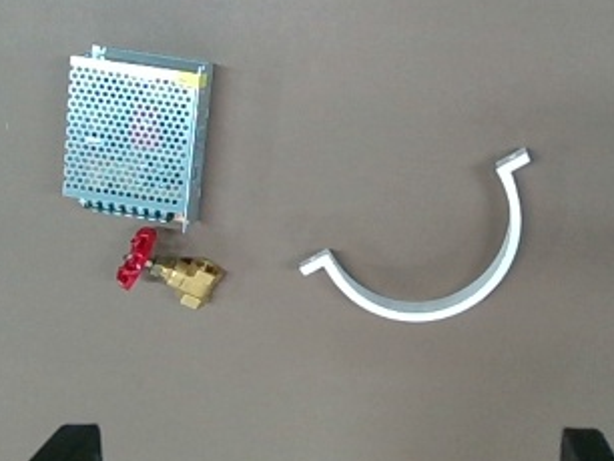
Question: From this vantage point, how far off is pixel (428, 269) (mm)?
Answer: Around 629 mm.

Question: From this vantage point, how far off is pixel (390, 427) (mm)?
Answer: Around 671 mm.

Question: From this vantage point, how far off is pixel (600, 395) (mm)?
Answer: Around 635 mm.

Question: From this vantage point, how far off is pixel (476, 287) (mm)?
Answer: Around 606 mm.

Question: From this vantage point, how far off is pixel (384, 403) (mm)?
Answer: Around 666 mm.

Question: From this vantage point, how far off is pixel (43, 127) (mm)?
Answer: Around 646 mm.

